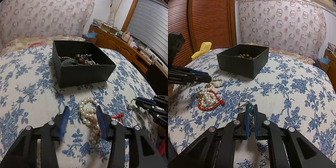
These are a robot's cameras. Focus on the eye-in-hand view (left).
Prompt: Of the floral counter at (18, 96) and the spot at (144, 65), which is a longer way from the camera? Answer in a sentence.
Response: Of the two, the floral counter at (18, 96) and the spot at (144, 65), the farther is the spot at (144, 65).

Prompt: How far would I have to move to get from the spot at (87, 137) to the floral counter at (18, 96) in a straight line? Answer in a sentence.
Response: Going straight from the spot at (87, 137) to the floral counter at (18, 96) covers 15.1 centimeters.

Prompt: How far away does the spot at (112, 97) sit from the point where this was shot? Answer in a sentence.
Response: From the look of it, the spot at (112, 97) is 18.1 centimeters from the camera.

Prompt: Give me the depth of the spot at (117, 38). Answer in a sentence.
Response: Measured from the camera, the spot at (117, 38) is 129.2 centimeters away.

